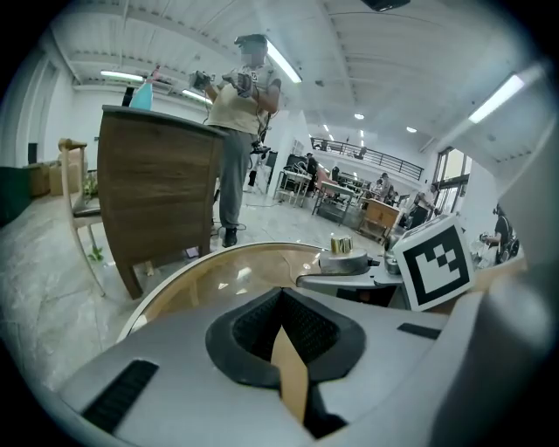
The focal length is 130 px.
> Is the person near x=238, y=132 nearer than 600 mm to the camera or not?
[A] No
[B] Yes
A
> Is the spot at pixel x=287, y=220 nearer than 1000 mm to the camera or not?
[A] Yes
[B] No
B
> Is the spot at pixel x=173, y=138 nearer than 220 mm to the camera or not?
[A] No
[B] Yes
A
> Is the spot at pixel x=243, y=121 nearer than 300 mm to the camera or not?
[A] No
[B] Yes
A
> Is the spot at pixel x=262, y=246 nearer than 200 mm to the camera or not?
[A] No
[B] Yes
A
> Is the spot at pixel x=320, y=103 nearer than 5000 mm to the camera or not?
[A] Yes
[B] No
A
